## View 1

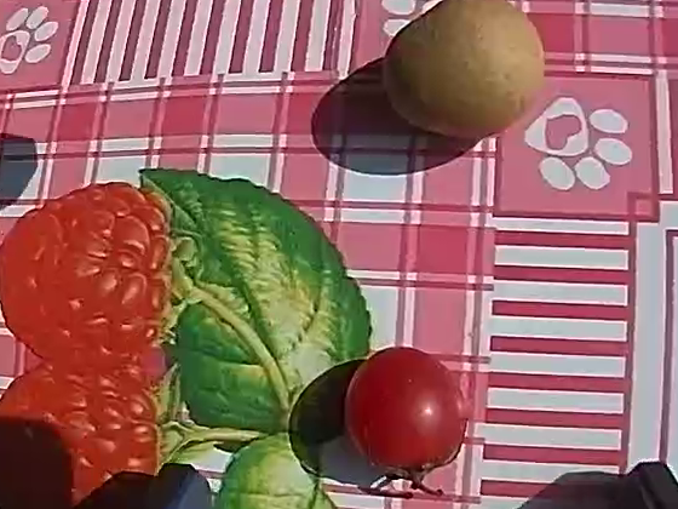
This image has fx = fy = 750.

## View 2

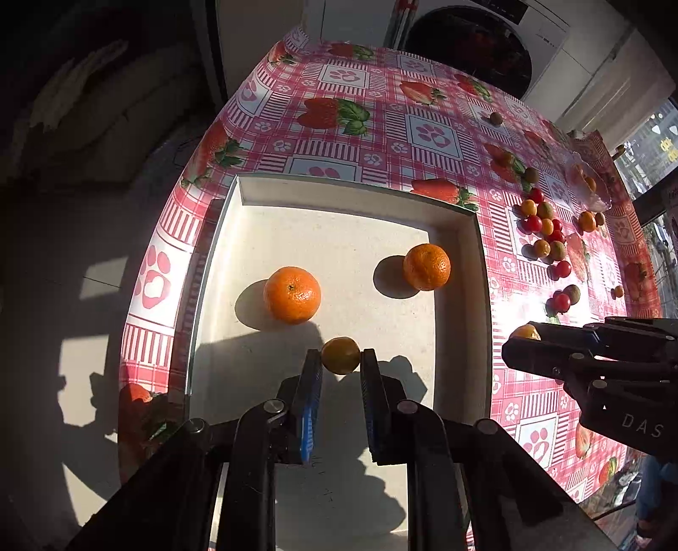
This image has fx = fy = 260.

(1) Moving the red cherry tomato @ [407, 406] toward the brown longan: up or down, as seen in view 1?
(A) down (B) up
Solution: (B)
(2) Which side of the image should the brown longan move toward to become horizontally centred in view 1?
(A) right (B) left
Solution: (B)
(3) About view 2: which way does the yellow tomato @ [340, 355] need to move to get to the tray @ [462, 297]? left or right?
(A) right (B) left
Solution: (A)
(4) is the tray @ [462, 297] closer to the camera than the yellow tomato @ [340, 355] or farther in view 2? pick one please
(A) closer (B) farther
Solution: (B)
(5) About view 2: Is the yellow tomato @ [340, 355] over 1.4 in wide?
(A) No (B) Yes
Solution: (A)
